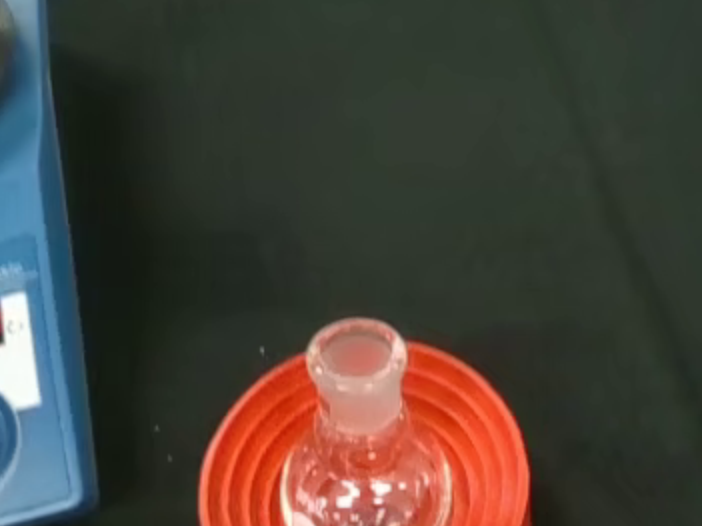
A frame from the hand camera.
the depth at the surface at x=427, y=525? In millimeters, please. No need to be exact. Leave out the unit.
352

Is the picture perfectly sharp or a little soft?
A little soft.

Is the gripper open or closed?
No gripper fingers are visible in the photo, so I can't tell whether it is open or closed.

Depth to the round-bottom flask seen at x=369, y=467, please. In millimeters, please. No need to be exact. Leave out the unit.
343

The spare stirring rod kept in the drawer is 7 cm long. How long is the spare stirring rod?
7 cm

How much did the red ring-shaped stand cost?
Can't tell from the photo.

